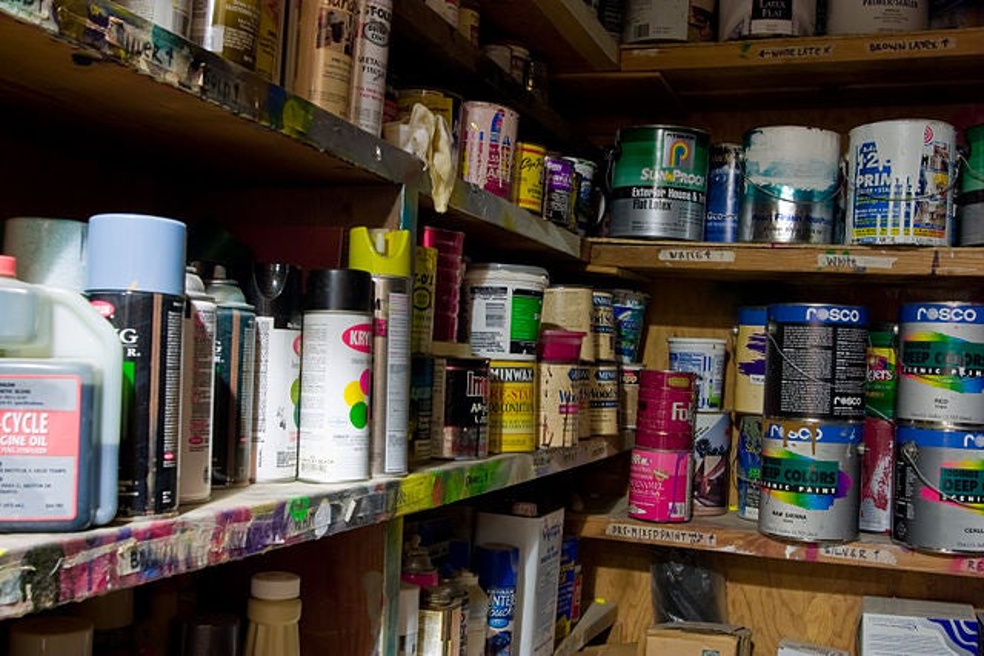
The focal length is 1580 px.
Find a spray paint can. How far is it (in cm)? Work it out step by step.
Position in the image: (148, 346)
Opposite edges: (132, 214), (154, 512)
Size in pixels = sqrt((154 - 132)**2 + (512 - 214)**2) = 299 px
Real size ~ 23.5 cm
Depth = focal length * real size / size in pixels = 1580 * 23.5 / 299 = 124.2 cm
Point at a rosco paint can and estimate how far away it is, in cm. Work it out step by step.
Position in the image: (811, 480)
Opposite edges: (807, 541), (812, 420)
Size in pixels = sqrt((812 - 807)**2 + (541 - 420)**2) = 121 px
Real size ~ 16.7 cm
Depth = focal length * real size / size in pixels = 1580 * 16.7 / 121 = 218.1 cm
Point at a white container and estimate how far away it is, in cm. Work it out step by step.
Position in the image: (505, 309)
Opposite edges: (501, 358), (506, 265)
Size in pixels = sqrt((506 - 501)**2 + (358 - 265)**2) = 93 px
Real size ~ 11.0 cm
Depth = focal length * real size / size in pixels = 1580 * 11.0 / 93 = 186.9 cm
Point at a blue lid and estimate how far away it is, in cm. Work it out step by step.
Position in the image: (136, 254)
Opposite edges: (89, 249), (183, 258)
Size in pixels = sqrt((183 - 89)**2 + (258 - 249)**2) = 94 px
Real size ~ 7.4 cm
Depth = focal length * real size / size in pixels = 1580 * 7.4 / 94 = 124.4 cm
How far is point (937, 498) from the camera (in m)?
2.134
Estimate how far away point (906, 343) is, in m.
2.178
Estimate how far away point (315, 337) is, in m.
1.453
